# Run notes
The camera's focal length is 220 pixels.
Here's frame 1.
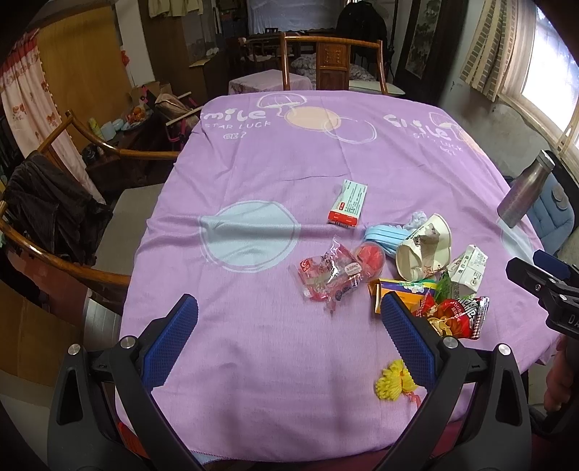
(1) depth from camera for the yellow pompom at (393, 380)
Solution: Roughly 0.201 m.
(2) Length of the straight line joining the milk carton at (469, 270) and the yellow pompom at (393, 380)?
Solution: Roughly 0.155 m.
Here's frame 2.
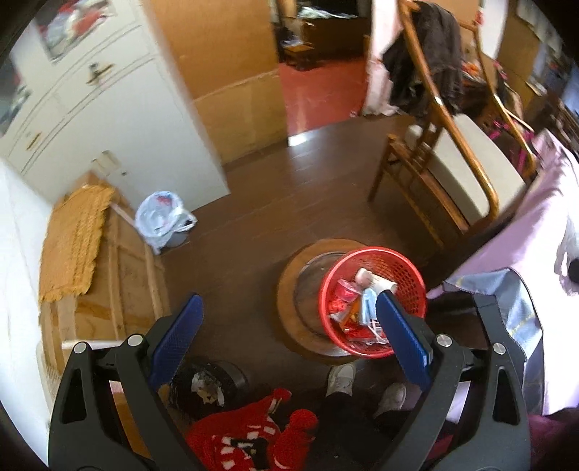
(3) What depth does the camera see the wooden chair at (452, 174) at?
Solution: Roughly 0.549 m.
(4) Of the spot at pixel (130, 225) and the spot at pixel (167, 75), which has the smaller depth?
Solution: The spot at pixel (167, 75).
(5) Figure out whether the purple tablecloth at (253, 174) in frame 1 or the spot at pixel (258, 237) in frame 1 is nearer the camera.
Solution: The spot at pixel (258, 237) in frame 1.
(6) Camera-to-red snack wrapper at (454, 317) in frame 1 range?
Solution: Roughly 0.190 m.
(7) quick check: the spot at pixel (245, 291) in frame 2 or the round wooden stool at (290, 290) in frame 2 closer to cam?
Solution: The round wooden stool at (290, 290) in frame 2.
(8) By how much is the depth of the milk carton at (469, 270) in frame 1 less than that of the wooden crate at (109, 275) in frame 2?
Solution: 0.377 m.
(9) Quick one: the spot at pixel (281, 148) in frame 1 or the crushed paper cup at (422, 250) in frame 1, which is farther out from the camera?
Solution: The spot at pixel (281, 148) in frame 1.
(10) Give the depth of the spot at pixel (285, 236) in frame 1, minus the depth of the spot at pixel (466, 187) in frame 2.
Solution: -0.188 m.
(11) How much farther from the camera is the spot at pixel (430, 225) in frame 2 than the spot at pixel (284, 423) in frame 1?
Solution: 0.521 m.
